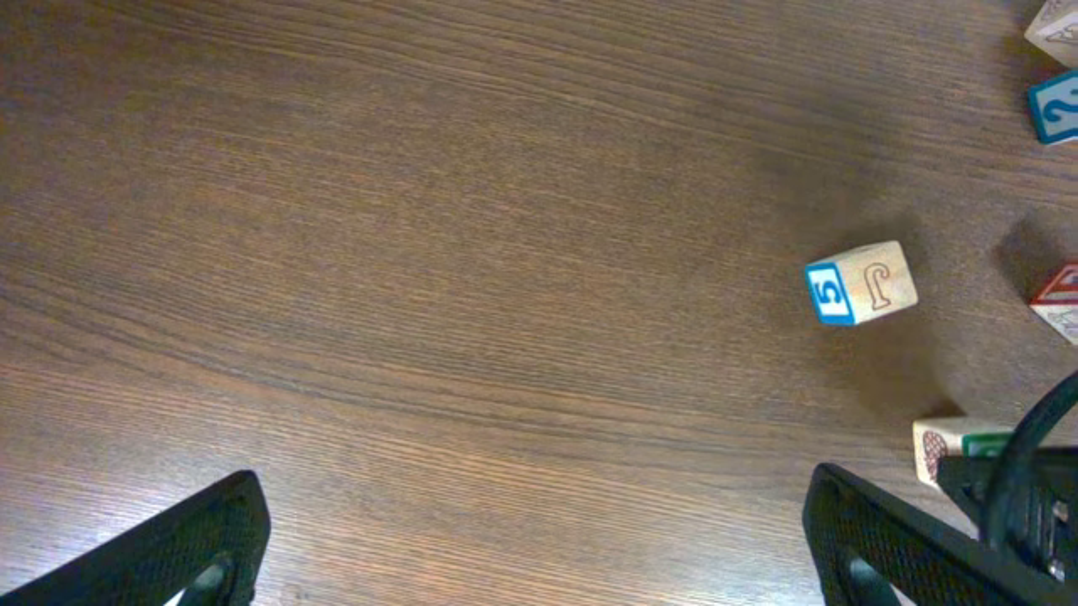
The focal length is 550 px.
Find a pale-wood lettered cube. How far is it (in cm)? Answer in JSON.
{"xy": [863, 288], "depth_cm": 24.0}
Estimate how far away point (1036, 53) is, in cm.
27.5
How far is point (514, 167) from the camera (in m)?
0.27
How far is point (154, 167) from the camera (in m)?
0.27
